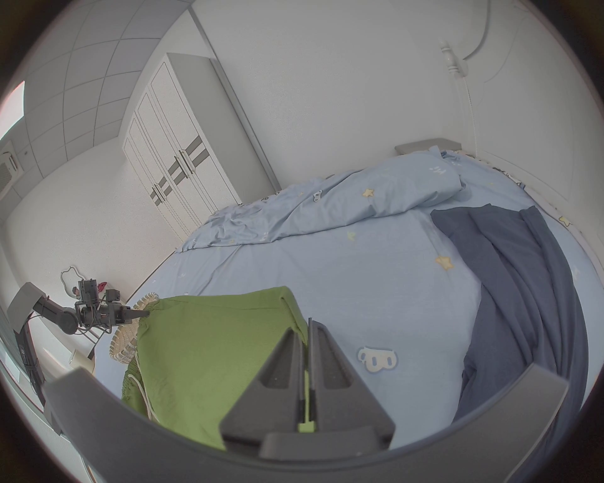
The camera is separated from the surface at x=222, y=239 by 741 millimetres.
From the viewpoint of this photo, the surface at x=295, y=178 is 1536 millimetres away.
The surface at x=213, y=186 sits 1245 millimetres from the camera.
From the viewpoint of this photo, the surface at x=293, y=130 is 1248 millimetres away.
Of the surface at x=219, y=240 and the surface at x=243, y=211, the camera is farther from the surface at x=243, y=211.
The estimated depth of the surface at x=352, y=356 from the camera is 187 millimetres.
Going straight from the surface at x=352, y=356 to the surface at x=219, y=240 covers 761 millimetres.
